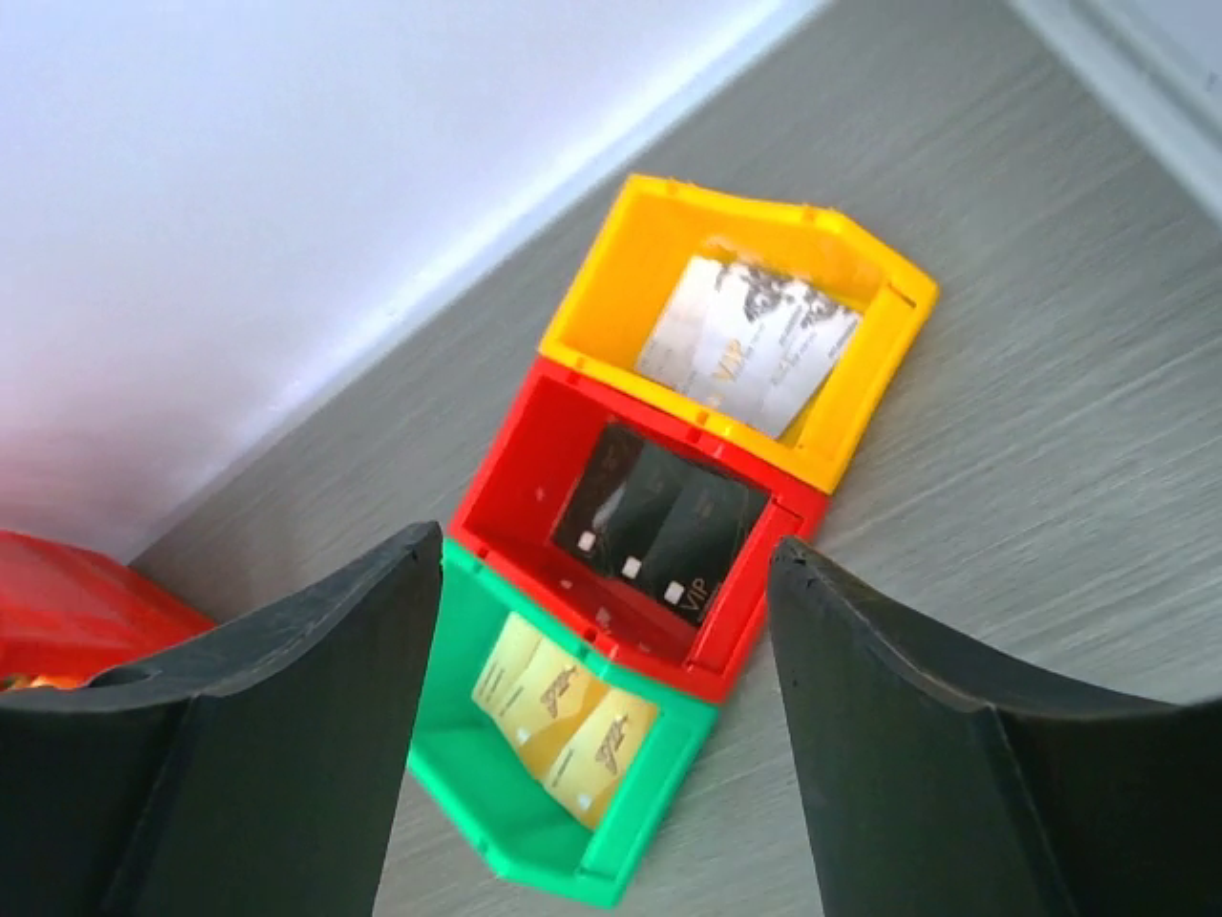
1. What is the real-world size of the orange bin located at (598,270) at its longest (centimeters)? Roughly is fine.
Around 18 centimeters
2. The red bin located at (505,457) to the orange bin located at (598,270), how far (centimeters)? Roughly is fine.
Around 12 centimeters
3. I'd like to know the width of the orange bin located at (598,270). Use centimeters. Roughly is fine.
Around 12 centimeters
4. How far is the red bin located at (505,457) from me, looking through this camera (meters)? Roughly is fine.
Around 0.44 meters
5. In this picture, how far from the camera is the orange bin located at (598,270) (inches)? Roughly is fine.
Around 17 inches
